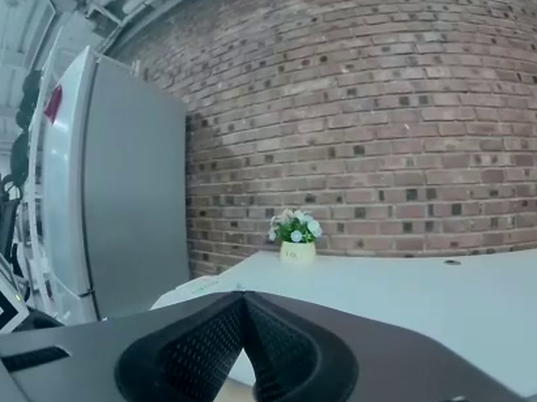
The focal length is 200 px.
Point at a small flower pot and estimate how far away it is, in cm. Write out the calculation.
Position in the image: (294, 253)
Edge pixels: (280, 252), (315, 253)
Span in pixels = sqrt((315 - 280)**2 + (253 - 252)**2) = 35 px
True span ~ 11.8 cm
Depth = focal length * true span / span in pixels = 200 * 11.8 / 35 = 67.4 cm
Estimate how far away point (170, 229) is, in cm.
82.7
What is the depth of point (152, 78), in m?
1.123
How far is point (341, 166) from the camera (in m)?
0.688
